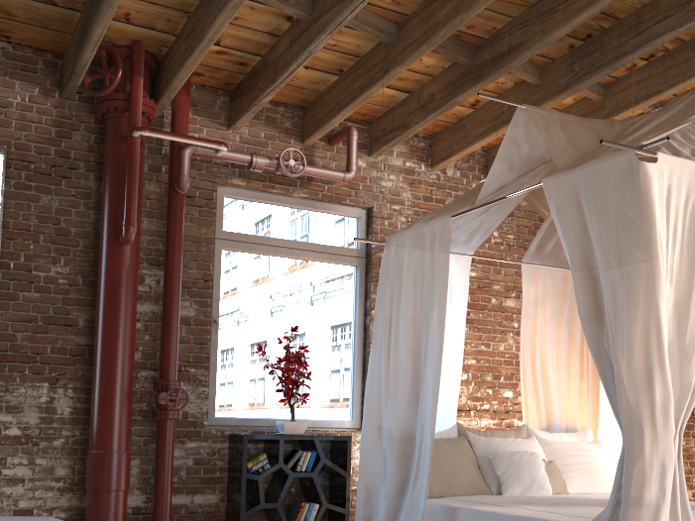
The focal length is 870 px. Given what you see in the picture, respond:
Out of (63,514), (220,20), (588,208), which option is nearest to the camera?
(588,208)

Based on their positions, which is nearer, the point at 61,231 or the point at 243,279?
the point at 61,231

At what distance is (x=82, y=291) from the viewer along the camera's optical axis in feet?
19.8

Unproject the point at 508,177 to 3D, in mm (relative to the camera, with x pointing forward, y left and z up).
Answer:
(5094, -927, 475)

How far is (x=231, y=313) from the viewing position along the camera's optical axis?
657cm

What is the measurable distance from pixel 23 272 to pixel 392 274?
7.98 feet

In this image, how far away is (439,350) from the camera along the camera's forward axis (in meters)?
4.82

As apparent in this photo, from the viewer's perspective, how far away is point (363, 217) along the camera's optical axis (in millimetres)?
7182

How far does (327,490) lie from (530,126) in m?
3.23

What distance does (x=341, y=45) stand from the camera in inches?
236

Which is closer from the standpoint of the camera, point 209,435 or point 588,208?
point 588,208

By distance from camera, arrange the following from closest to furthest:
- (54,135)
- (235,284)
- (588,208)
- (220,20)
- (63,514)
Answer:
(588,208), (220,20), (63,514), (54,135), (235,284)

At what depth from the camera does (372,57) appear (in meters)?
6.01

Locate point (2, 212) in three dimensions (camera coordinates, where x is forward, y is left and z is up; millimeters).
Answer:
(5924, 2238, 298)

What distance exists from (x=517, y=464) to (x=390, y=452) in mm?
838

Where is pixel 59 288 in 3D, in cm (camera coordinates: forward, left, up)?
(597, 191, -20)

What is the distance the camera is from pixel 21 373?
577cm

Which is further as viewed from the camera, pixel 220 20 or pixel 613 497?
pixel 220 20

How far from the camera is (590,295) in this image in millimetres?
3930

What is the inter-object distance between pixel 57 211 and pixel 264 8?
1.92 meters

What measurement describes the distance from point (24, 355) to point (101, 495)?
3.45 feet

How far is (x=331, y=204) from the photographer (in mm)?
7071

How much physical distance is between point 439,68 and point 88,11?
2325 mm
